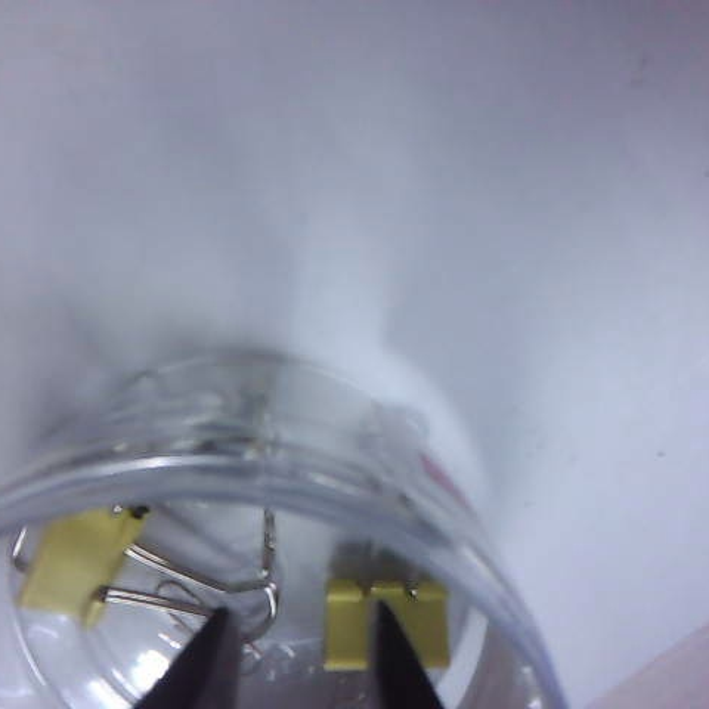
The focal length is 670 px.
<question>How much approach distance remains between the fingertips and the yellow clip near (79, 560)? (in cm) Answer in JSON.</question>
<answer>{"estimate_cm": 3.1}</answer>
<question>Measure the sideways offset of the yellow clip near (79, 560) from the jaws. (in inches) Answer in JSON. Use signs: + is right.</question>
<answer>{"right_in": -1.9}</answer>
